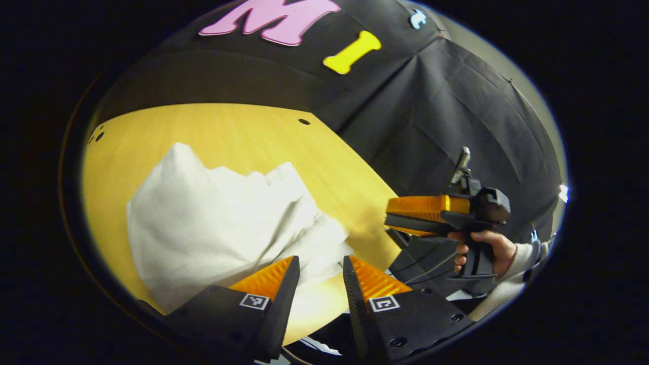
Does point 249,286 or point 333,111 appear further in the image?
point 333,111

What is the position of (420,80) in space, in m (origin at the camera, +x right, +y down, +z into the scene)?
(0.548, -0.684, 0.611)

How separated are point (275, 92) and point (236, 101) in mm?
146

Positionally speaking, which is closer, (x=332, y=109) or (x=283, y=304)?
(x=283, y=304)

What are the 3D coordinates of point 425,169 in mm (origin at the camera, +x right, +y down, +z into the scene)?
(634, -117, 880)

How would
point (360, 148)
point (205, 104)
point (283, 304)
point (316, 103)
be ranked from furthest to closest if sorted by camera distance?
point (360, 148)
point (316, 103)
point (205, 104)
point (283, 304)

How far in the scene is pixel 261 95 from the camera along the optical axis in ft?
1.538

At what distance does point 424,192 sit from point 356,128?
62.8cm

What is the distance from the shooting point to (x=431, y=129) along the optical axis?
76.7cm

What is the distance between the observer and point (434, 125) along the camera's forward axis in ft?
2.449

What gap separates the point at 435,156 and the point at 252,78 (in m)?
1.037

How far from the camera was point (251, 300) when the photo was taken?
0.210ft

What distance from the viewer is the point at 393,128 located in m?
0.841

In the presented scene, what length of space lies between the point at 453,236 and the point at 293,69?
657mm

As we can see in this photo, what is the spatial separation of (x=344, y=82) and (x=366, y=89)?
158mm

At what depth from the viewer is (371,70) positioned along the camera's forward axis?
1.711ft

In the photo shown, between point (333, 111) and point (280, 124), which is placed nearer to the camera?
point (280, 124)

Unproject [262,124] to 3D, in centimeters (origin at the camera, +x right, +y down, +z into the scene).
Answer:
(-20.0, -22.3, 46.2)

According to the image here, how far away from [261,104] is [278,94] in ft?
0.259

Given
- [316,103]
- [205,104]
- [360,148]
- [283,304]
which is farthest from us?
[360,148]

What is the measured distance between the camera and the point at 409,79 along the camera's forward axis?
619 mm

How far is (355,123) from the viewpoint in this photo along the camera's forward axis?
81.5cm

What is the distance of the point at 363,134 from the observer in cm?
85.8
